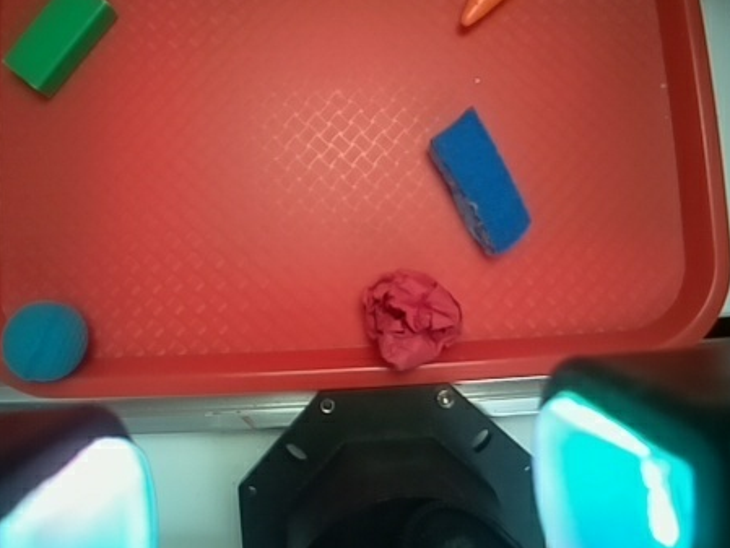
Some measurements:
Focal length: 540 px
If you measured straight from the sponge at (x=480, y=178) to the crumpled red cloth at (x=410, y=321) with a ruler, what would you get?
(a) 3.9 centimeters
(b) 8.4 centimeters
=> b
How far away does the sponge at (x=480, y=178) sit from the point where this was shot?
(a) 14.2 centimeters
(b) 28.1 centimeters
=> b
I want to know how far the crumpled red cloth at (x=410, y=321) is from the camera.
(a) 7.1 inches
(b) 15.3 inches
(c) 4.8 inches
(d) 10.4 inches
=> d
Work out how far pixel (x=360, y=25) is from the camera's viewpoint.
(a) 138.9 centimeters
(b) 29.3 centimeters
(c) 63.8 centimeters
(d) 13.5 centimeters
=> b
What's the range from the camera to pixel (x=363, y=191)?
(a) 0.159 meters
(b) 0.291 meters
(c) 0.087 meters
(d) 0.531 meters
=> b
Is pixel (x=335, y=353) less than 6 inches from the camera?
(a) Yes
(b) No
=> b
